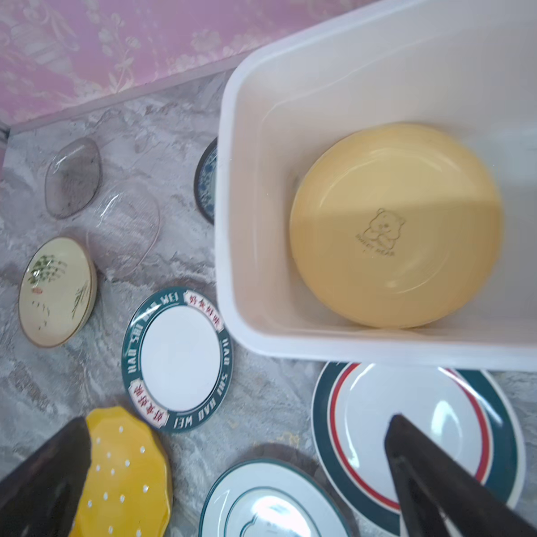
If you stood in front of the camera, facing it, which way, left or right, would you turn your head to look straight at the round pale yellow plate located at (395, 217)?
Answer: left
If this photo were mirrored left to right, would the part of the deep white plastic bin located at (535, 77) end up on the left half?
Answer: yes
Splitting the image down the middle and listing items per half, on which half's list, left or right, does the round pale yellow plate located at (395, 217) appear?
Answer: right
